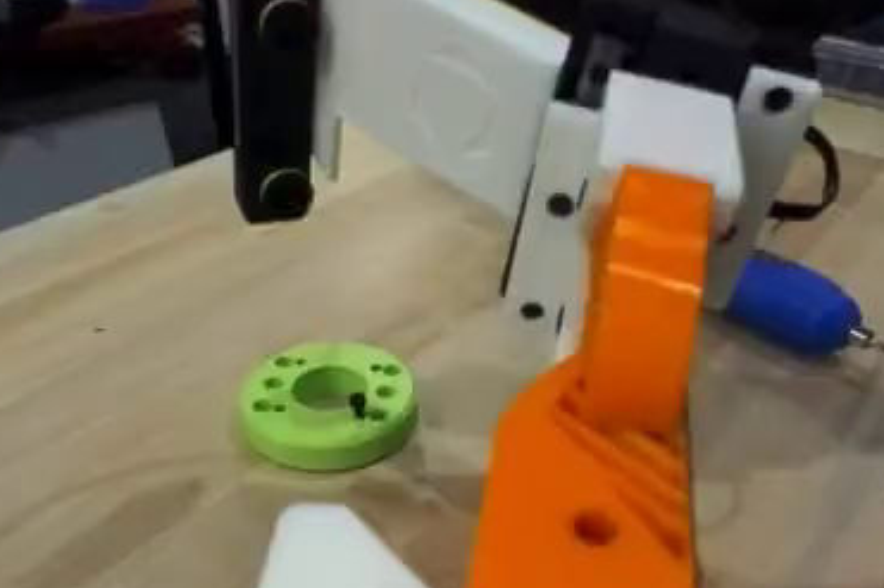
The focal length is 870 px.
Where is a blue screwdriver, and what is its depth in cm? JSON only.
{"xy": [789, 303], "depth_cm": 50.9}
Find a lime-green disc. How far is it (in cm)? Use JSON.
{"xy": [330, 393], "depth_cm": 46.5}
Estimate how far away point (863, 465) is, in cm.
45.0
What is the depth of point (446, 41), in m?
0.260
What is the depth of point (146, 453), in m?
0.429
